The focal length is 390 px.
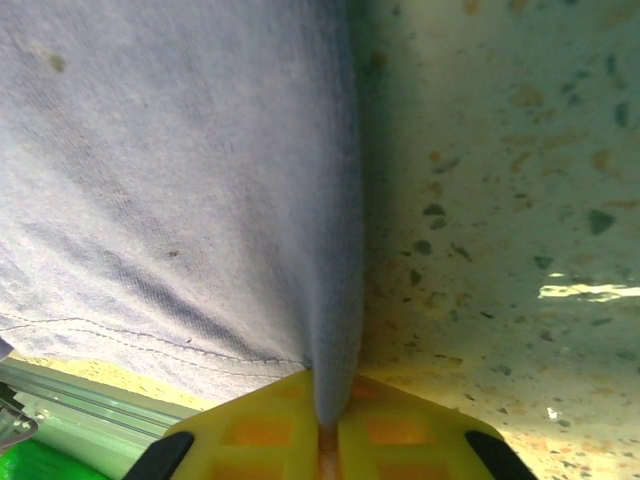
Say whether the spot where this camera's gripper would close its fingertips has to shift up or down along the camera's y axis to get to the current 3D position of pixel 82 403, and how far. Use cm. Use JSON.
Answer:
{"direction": "down", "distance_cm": 6.5}

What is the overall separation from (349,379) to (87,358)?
0.392 feet

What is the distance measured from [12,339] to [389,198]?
0.173 metres

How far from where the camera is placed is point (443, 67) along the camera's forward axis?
39mm

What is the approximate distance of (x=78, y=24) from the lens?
0.164ft

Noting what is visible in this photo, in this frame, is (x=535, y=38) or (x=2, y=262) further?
(x=2, y=262)

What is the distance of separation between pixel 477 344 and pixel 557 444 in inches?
1.33

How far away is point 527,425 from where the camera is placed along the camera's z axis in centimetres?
7.8

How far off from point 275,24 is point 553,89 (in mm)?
28

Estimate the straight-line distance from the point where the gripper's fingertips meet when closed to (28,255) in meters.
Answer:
0.085

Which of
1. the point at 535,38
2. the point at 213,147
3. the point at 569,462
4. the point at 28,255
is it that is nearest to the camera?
the point at 535,38

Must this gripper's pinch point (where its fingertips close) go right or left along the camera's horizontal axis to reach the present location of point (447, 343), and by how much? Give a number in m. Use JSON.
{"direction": "right", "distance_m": 0.021}

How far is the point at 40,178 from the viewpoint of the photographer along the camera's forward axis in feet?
0.250

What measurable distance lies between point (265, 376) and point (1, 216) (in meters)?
0.074

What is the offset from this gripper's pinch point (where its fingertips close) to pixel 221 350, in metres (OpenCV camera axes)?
(-0.027, -0.007, 0.008)

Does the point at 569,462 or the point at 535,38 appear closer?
the point at 535,38

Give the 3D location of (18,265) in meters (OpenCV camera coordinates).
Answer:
(-0.085, 0.006, 0.108)

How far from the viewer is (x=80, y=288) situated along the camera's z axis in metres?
0.105

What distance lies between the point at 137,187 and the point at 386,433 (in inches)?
2.42

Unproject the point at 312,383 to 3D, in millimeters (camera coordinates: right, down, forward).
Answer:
(-2, 28, 80)

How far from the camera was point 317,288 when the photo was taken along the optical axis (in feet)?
0.211

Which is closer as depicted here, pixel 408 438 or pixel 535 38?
pixel 535 38

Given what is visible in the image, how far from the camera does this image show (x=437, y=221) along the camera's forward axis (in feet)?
0.171

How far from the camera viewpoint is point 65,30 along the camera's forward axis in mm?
51

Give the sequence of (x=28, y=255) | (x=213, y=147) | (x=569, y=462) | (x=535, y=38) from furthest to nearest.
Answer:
(x=28, y=255)
(x=569, y=462)
(x=213, y=147)
(x=535, y=38)

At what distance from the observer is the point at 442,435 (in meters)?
0.061

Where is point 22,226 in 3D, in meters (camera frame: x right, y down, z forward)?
(-0.071, -0.004, 0.092)
